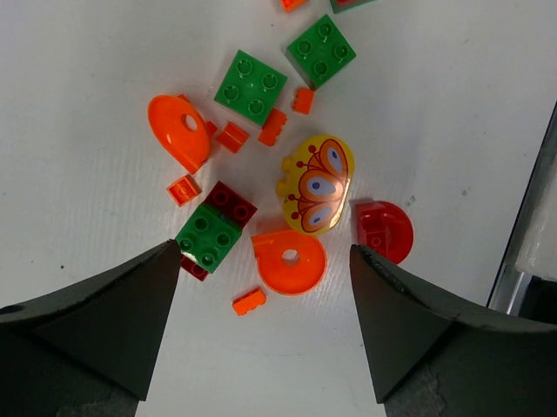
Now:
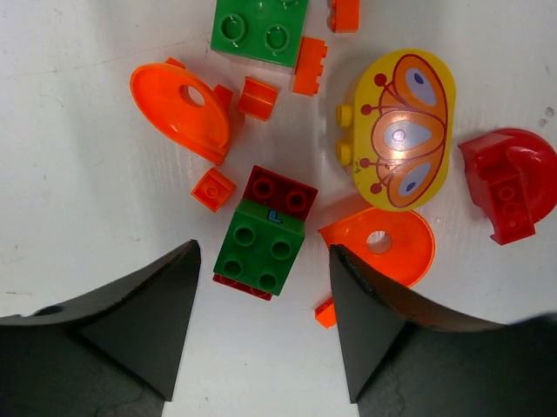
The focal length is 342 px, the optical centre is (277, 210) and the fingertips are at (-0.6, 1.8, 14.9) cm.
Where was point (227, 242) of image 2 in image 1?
[187, 225]
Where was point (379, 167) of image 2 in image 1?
[300, 202]
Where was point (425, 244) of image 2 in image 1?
[320, 264]
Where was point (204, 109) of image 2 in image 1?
[194, 134]
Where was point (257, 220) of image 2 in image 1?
[212, 216]
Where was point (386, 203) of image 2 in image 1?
[299, 227]
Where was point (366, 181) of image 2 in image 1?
[290, 209]
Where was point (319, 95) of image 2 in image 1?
[275, 147]
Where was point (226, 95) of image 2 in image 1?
[212, 129]
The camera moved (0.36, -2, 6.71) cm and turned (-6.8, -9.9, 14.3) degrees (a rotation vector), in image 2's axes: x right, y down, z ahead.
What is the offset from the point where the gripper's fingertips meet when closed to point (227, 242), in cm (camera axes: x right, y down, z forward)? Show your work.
In image 1: (187, 225)
Lens distortion: small
Without the rotation = (187, 225) rotated by (6.8, 9.9, -14.3) degrees = (249, 199)
Parallax in y = 199 − 242 = -43 px
Pixels from centre = 199 − 210 = -11 px
Depth = (focal length × move down − pixels from centre × move ahead) ÷ parallax = (342 × (-2) − (-11) × 6.71) ÷ (-43) = (-684 − (-73.81)) ÷ (-43) = -610.19 ÷ (-43) = 14.2 cm
Right of the camera = (x − centre x) × depth ÷ focal length = (227 − 277) × 14.2 ÷ 342 = -2.1 cm
Down from the camera = (y − centre y) × depth ÷ focal length = (242 − 210) × 14.2 ÷ 342 = 1.3 cm
From the fingertips = (right, down, depth) − fingertips = (-2.1, 1.3, 14.2) − (-0.6, 1.8, 14.9) = (-1.5, -0.5, -0.7) cm
Between the fingers? yes
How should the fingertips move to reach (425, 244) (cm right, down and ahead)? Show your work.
In image 1: (320, 264)
Lens distortion: small
Without the rotation = (320, 264) rotated by (6.8, 9.9, -14.3) degrees = (388, 205)
Parallax in y = 205 − 244 = -39 px
Pixels from centre = 205 − 210 = -5 px
Depth = (focal length × move down − pixels from centre × move ahead) ÷ parallax = (342 × (-2) − (-5) × 6.71) ÷ (-39) = (-684 − (-33.55)) ÷ (-39) = -650.45 ÷ (-39) = 16.7 cm
Right of the camera = (x − centre x) × depth ÷ focal length = (425 − 277) × 16.7 ÷ 342 = 7.2 cm
Down from the camera = (y − centre y) × depth ÷ focal length = (244 − 210) × 16.7 ÷ 342 = 1.7 cm
From the fingertips = (right, down, depth) − fingertips = (7.2, 1.7, 16.7) − (-0.6, 1.8, 14.9) = (7.8, -0.1, 1.8) cm
Between the fingers? no
